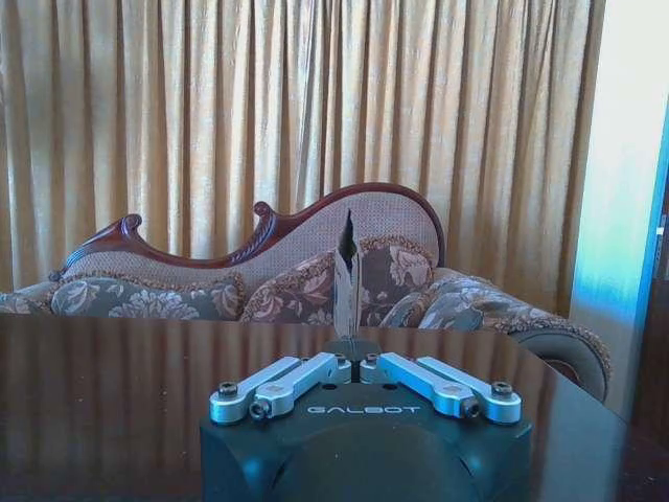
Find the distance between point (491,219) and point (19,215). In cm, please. Approximately 268 cm.
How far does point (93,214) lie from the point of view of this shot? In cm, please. Approximately 231 cm.
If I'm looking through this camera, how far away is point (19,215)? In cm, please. Approximately 223 cm.
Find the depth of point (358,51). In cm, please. Approximately 225 cm.
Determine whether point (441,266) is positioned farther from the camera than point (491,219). No.
